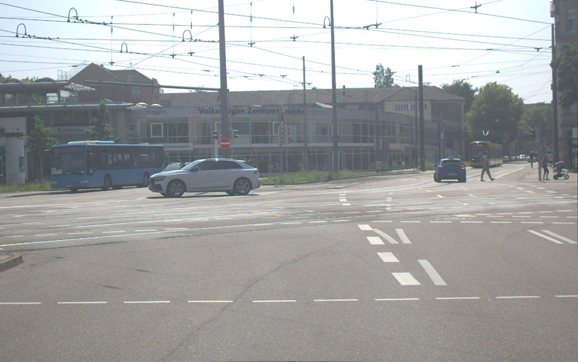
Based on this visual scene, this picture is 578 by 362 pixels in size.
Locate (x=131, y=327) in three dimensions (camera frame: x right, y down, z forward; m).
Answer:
(-1.45, 1.38, 9.59)

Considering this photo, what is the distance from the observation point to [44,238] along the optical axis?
20.3 metres

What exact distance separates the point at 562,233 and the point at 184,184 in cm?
2591

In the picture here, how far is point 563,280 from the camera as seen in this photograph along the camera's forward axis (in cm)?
1365

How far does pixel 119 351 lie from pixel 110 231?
14.2 metres

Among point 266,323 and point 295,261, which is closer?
point 266,323

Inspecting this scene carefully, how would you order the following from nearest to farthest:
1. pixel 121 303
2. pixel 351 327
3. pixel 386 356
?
1. pixel 386 356
2. pixel 351 327
3. pixel 121 303

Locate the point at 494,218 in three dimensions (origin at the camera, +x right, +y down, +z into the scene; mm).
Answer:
(4983, 989, 24813)

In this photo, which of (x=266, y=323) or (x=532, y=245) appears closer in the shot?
(x=266, y=323)

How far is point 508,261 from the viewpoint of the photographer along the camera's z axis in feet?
52.3

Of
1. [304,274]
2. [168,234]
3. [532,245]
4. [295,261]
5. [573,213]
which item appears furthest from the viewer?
[573,213]

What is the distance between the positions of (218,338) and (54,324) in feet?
5.72

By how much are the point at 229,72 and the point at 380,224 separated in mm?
33796

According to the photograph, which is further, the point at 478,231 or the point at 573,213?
the point at 573,213

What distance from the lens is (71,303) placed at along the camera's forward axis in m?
11.3

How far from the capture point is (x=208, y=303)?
11421mm

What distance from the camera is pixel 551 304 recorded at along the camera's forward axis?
1121 cm

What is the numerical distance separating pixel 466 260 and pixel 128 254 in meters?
5.49

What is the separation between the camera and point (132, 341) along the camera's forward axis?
8.88 metres

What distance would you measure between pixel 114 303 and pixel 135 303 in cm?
23

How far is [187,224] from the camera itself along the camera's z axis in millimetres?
24074

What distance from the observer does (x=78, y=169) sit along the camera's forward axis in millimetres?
61461

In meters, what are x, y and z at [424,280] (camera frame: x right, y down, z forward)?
(1.84, 1.36, 13.76)
